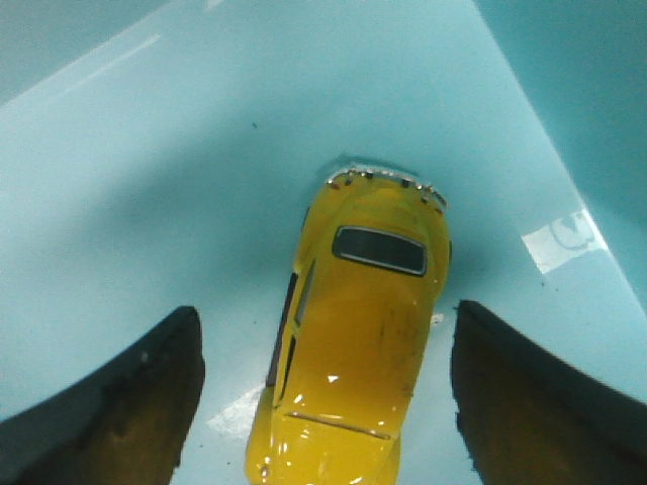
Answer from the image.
depth gap point (192,279) vs point (335,372)	36 millimeters
viewer distance to point (264,354)	166 millimeters
point (275,217) observed depth	162 millimeters
sensor-to-point (304,164) distance	160 millimeters
point (473,221) range from camera	160 millimeters
point (264,354) ↔ point (192,279) distance	34 millimeters
point (269,261) depth value	163 millimeters
spatial distance point (269,261) to point (473,221)	67 millimeters
